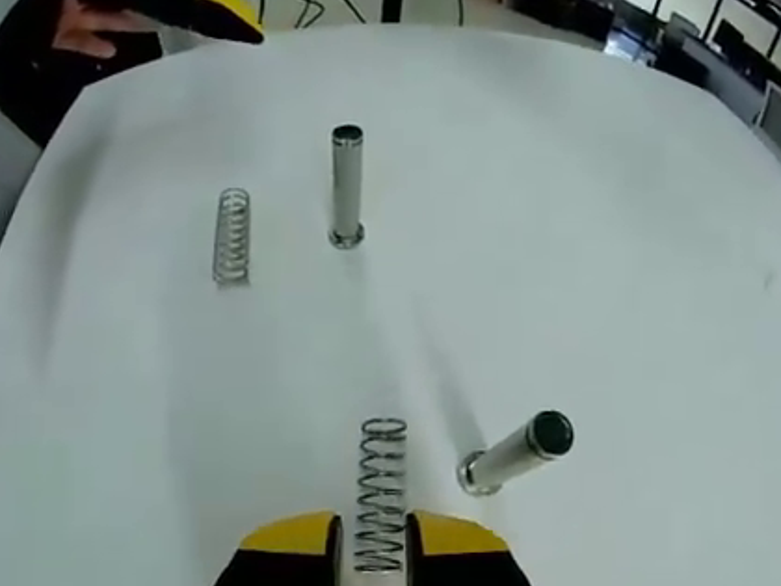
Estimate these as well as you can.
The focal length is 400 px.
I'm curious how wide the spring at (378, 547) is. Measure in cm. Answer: 1.5 cm
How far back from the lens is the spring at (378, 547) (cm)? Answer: 11.7 cm
